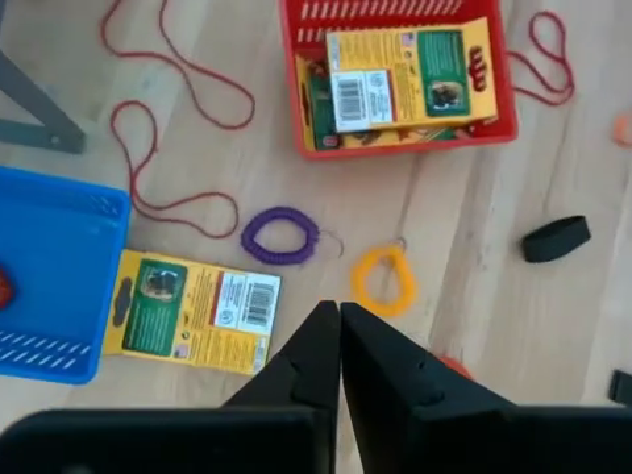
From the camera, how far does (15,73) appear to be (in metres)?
0.192

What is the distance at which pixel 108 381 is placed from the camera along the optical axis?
0.287 m

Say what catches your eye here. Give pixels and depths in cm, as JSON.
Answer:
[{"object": "yellow green-labelled packet", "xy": [190, 314], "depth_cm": 28.8}]

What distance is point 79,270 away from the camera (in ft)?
0.941

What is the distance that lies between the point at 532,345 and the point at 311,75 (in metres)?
0.273

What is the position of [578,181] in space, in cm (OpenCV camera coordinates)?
(22.0, -4.7, 36.3)

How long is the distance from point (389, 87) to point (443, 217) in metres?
0.109

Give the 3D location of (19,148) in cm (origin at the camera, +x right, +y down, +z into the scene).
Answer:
(-20.6, -6.2, 28.6)

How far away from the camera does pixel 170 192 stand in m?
0.303

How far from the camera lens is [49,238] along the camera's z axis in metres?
0.284

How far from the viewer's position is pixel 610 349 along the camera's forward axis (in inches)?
14.04

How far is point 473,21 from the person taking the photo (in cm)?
30.1

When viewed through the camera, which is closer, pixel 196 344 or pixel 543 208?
pixel 196 344

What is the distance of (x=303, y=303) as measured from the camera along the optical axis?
12.38 inches

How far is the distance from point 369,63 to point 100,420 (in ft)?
0.991

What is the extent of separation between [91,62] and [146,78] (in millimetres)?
40

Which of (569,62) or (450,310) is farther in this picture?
(569,62)

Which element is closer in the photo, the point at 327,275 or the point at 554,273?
the point at 327,275
